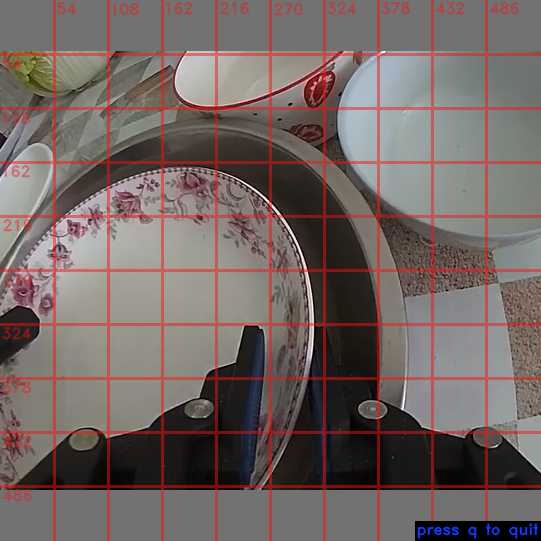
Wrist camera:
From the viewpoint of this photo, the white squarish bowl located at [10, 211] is 27.6 cm away.
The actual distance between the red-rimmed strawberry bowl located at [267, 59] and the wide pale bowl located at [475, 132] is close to 16.0 cm.
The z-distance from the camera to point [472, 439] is 6.7 cm.
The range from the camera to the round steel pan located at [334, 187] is 13.1 cm.
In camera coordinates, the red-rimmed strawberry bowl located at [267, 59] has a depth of 24.0 cm.
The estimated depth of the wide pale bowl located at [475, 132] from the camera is 15.4 cm.
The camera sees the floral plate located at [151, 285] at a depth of 18.2 cm.
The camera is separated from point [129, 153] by 19.4 cm.
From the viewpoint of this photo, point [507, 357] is 13.3 cm away.
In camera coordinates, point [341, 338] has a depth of 12.2 cm.
